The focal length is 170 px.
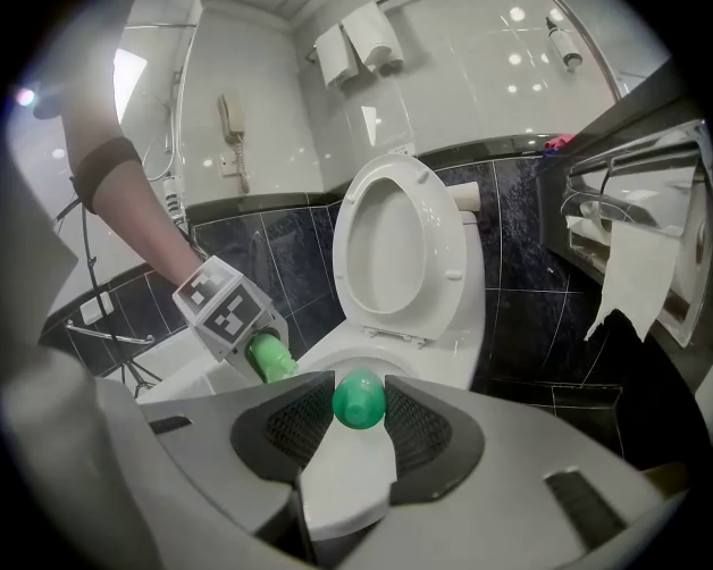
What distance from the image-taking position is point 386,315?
0.368 m

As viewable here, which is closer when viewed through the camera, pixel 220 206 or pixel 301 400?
pixel 301 400

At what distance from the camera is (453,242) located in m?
0.288

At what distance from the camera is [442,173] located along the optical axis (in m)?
0.447

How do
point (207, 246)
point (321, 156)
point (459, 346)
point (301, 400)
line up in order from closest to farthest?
1. point (301, 400)
2. point (459, 346)
3. point (207, 246)
4. point (321, 156)

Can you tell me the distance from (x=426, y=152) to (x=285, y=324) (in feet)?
2.049

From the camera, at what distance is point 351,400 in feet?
0.301

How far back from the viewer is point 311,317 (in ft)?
2.428

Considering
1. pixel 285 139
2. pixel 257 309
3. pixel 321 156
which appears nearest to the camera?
pixel 257 309

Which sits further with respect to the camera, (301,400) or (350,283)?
(350,283)

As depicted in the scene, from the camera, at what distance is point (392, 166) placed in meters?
0.343

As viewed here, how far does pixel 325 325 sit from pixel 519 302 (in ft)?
2.600

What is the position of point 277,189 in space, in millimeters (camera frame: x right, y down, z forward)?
(-307, -372, 583)

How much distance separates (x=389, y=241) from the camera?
1.371ft

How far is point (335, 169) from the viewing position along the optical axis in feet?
2.213

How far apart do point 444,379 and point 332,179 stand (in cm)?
83.8

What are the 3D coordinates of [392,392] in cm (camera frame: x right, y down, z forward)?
(2.1, 6.5, 9.2)

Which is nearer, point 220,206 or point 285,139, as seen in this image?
point 220,206

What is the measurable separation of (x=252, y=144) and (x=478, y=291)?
887mm

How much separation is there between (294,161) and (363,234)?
0.518 meters

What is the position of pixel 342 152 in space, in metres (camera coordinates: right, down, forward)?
(-0.063, -0.562, 0.622)

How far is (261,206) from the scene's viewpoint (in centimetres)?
54.4

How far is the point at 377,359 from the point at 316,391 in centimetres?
36.8
